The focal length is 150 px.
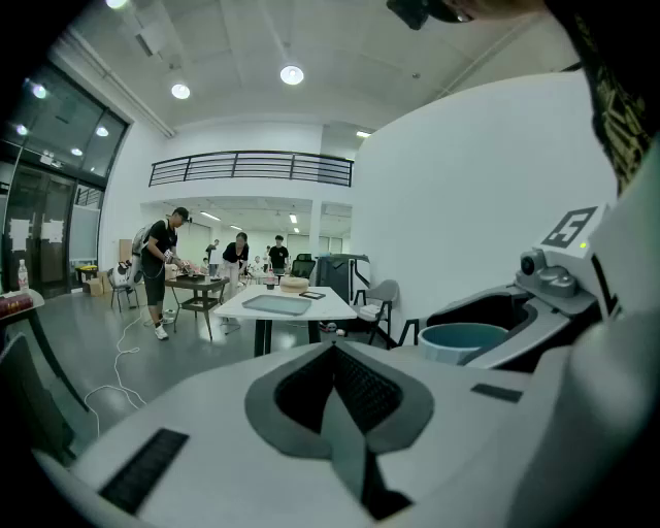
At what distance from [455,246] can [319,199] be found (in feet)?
9.950

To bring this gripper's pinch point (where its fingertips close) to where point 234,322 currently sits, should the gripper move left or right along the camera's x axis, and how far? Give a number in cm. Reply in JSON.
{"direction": "left", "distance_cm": 145.7}

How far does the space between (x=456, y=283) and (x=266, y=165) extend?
4357mm

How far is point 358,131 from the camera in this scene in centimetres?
382.1

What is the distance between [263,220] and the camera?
5433mm

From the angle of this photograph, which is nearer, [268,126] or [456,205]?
[456,205]

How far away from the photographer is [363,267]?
2108mm

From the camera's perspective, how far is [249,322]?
7.002 ft

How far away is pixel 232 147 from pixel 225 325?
4.375m

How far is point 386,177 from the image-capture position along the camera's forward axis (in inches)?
83.41

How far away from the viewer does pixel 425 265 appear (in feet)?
4.454

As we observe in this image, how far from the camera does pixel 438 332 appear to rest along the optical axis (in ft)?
0.445

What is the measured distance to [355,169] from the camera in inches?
139.42

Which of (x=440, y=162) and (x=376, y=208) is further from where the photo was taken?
(x=376, y=208)

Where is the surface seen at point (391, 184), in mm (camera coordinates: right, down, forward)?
(858, -1153, 1986)

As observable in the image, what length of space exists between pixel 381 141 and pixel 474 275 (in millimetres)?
2629

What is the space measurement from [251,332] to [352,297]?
144.3cm

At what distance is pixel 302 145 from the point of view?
352.6cm

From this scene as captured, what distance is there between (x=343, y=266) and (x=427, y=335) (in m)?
1.890

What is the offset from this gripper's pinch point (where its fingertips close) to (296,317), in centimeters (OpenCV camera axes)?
(-16.5, 18.4, 57.0)

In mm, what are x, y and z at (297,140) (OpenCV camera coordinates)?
(-900, -3360, 3499)

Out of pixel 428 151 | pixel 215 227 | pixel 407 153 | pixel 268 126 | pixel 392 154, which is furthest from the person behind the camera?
pixel 215 227

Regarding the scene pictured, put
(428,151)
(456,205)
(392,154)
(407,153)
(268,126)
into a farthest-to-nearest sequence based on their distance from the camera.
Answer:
(268,126) > (392,154) > (407,153) > (428,151) > (456,205)

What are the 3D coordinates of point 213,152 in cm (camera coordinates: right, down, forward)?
(-316.9, -307.1, 307.4)

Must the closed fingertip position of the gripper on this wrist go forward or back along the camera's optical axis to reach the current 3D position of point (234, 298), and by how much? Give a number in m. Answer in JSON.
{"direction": "forward", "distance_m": 0.737}

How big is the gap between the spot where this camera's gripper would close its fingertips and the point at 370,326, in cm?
231.0

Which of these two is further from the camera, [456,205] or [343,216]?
[343,216]
